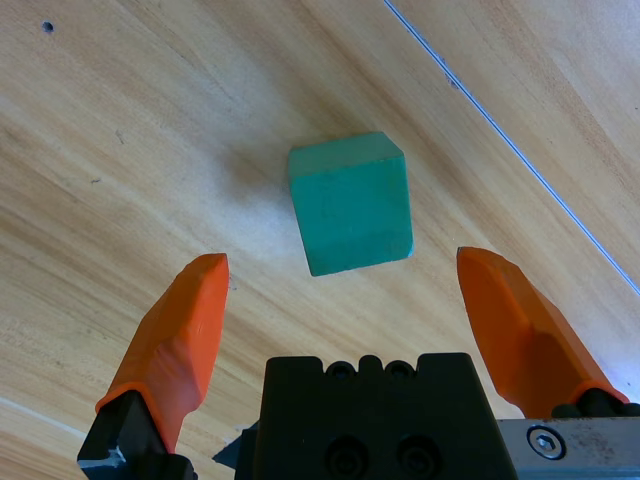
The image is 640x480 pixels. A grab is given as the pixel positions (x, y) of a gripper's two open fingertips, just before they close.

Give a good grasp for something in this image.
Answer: [[272, 206], [419, 177]]

